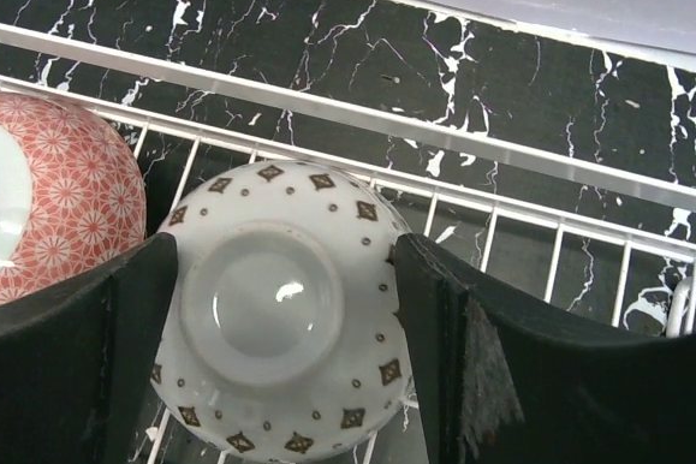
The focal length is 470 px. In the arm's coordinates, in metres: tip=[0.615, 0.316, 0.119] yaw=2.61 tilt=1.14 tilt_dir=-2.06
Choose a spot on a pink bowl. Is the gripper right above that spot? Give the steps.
Pink bowl: pixel (37, 195)
Where the gripper would land: (286, 241)
Offset right in the image ≈ -0.087 m
Offset up in the image ≈ 0.018 m
Image right, in the arm's axes = (cos(yaw), sin(yaw)) = (cos(2.61), sin(2.61)) = (-0.862, 0.507)
Image up, in the arm's axes = (-sin(yaw), cos(yaw)) = (-0.507, -0.862)
Move = offset right * image right + offset up * image up = -0.087 * (-0.862, 0.507) + 0.018 * (-0.507, -0.862) = (0.066, -0.060) m
Target = tip + move = (0.615, 0.316) + (0.066, -0.060) = (0.681, 0.256) m
Distance to move = sqrt(0.066^2 + (-0.060)^2) = 0.089 m
Lined up (within 0.02 m)? 0.089 >= 0.02, so no
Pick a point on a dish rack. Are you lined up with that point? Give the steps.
Dish rack: pixel (440, 136)
Where the gripper would land: (286, 241)
Offset right in the image ≈ 0.048 m
Offset up in the image ≈ 0.029 m
Image right, in the arm's axes = (cos(yaw), sin(yaw)) = (cos(2.61), sin(2.61)) = (-0.862, 0.507)
Image up, in the arm's axes = (-sin(yaw), cos(yaw)) = (-0.507, -0.862)
Move = offset right * image right + offset up * image up = 0.048 * (-0.862, 0.507) + 0.029 * (-0.507, -0.862) = (-0.056, -0.001) m
Target = tip + move = (0.615, 0.316) + (-0.056, -0.001) = (0.559, 0.315) m
Distance to move = sqrt((-0.056)^2 + (-0.001)^2) = 0.056 m
Lined up (within 0.02 m)? 0.056 >= 0.02, so no
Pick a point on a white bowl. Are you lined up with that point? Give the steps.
White bowl: pixel (283, 363)
Where the gripper would land: (286, 241)
Offset right in the image ≈ 0.000 m
Offset up in the image ≈ -0.036 m
Image right, in the arm's axes = (cos(yaw), sin(yaw)) = (cos(2.61), sin(2.61)) = (-0.862, 0.507)
Image up, in the arm's axes = (-sin(yaw), cos(yaw)) = (-0.507, -0.862)
Move = offset right * image right + offset up * image up = 0.000 * (-0.862, 0.507) + (-0.036) * (-0.507, -0.862) = (0.018, 0.031) m
Target = tip + move = (0.615, 0.316) + (0.018, 0.031) = (0.633, 0.347) m
Distance to move = sqrt(0.018^2 + 0.031^2) = 0.036 m
Lined up (within 0.02 m)? 0.036 >= 0.02, so no
